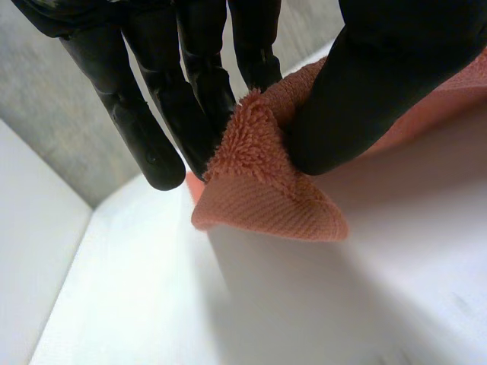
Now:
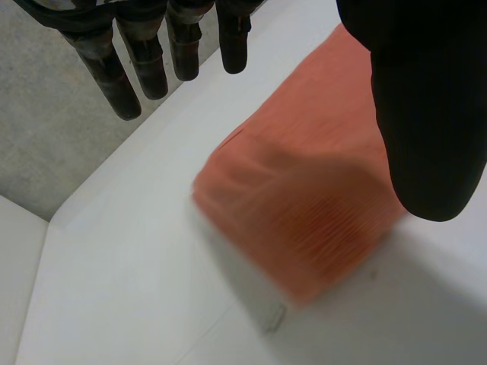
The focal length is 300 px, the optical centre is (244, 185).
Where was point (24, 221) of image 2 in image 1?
[73, 204]
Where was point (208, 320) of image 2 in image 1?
[268, 353]
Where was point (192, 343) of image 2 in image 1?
out of view
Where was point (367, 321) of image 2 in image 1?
out of view
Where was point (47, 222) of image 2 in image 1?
[92, 209]
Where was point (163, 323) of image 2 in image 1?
[208, 343]
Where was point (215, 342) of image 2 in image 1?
out of view
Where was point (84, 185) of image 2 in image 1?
[134, 180]
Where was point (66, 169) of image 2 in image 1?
[121, 161]
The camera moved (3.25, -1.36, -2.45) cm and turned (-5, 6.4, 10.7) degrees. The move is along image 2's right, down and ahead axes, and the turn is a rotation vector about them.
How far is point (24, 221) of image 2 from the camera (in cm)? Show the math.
In image 1: (73, 204)
Lens distortion: small
Corrected for the turn = (73, 204) rotated by (5, -6.4, -10.7) degrees = (32, 215)
Disparity in x = 32 - 24 = 8 px, too small to triangulate
Depth ≈ 54.8 cm
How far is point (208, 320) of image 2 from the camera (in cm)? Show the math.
In image 1: (268, 353)
Lens distortion: small
Corrected for the turn = (268, 353) rotated by (5, -6.4, -10.7) degrees = (261, 315)
Disparity in x = 261 - 208 = 53 px
Pixels from centre = 261 - 244 = 17 px
Depth = (focal length · move right - pixels from centre · move ahead) / disparity = (300 · 3.25 - 17 · (-2.45)) / 53 = (975 - (-41.65)) / 53 = 1016.65 / 53 = 19.2 cm
